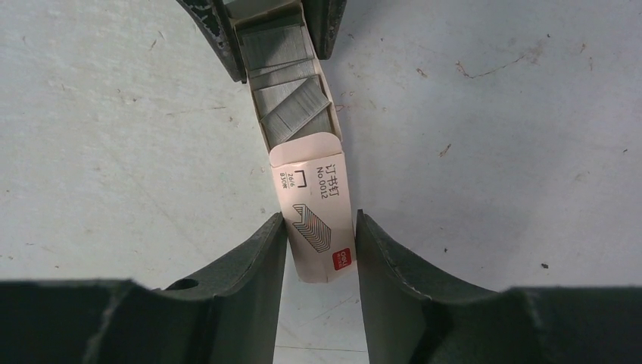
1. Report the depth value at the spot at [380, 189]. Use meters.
0.154 m
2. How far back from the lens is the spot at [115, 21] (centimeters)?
12.0 cm
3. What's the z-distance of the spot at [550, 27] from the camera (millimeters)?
141 mm
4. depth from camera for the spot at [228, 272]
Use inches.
3.2 in
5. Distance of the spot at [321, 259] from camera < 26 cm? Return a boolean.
True
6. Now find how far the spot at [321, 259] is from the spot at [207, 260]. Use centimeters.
5.7 cm
